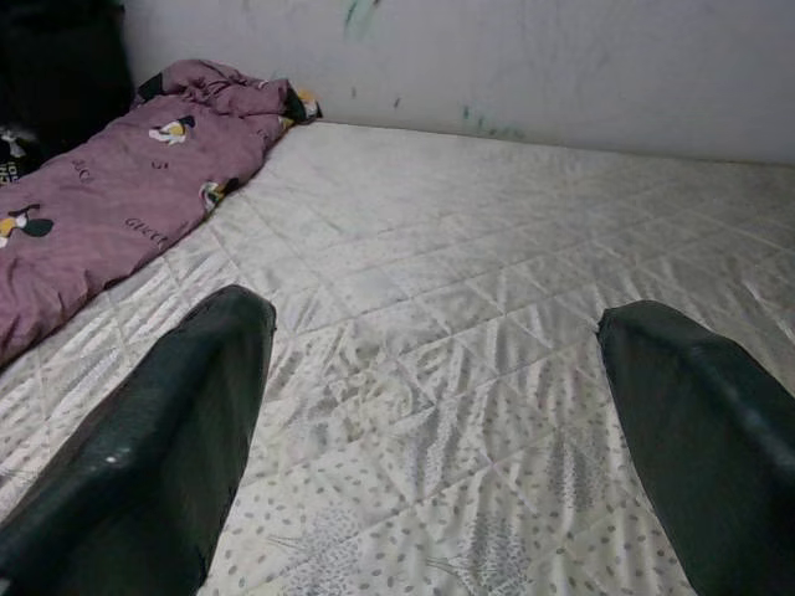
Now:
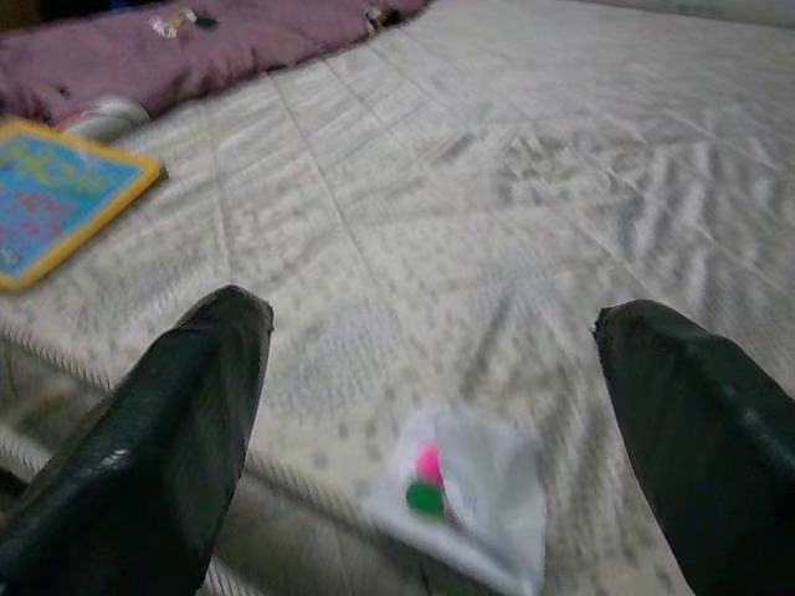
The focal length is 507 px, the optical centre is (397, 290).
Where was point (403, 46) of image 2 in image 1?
[242, 224]
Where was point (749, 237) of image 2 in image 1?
[521, 446]
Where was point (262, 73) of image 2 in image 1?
[100, 293]
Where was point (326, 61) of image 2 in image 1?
[165, 256]
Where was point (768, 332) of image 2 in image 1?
[523, 569]
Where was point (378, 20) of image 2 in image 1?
[217, 192]
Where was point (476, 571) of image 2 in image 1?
out of view
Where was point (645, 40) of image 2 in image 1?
[461, 180]
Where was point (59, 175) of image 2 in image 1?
out of view
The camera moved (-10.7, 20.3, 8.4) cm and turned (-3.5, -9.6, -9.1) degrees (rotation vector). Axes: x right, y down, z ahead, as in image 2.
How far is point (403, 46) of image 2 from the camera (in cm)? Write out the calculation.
Match in image 1: (242, 224)
Lens distortion: small
Without the rotation = (242, 224) rotated by (3.5, 9.6, 9.1) degrees = (344, 178)
Parallax in y = 178 − 46 = 132 px
Pixels from centre = 178 − 290 = -112 px
Depth = (focal length × move down − pixels from centre × move ahead) / parallax = (507 × 20.3 − (-112) × 8.4) / 132 = (10292.1 − (-940.8)) / 132 = 11232.9 / 132 = 85.1 cm
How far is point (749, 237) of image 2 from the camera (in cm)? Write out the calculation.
Match in image 1: (521, 446)
Lens distortion: small
Without the rotation = (521, 446) rotated by (3.5, 9.6, 9.1) degrees = (587, 445)
Parallax in y = 445 − 237 = 208 px
Pixels from centre = 445 − 290 = 155 px
Depth = (focal length × move down − pixels from centre × move ahead) / parallax = (507 × 20.3 − 155 × 8.4) / 208 = (10292.1 − 1302) / 208 = 8990.1 / 208 = 43.2 cm
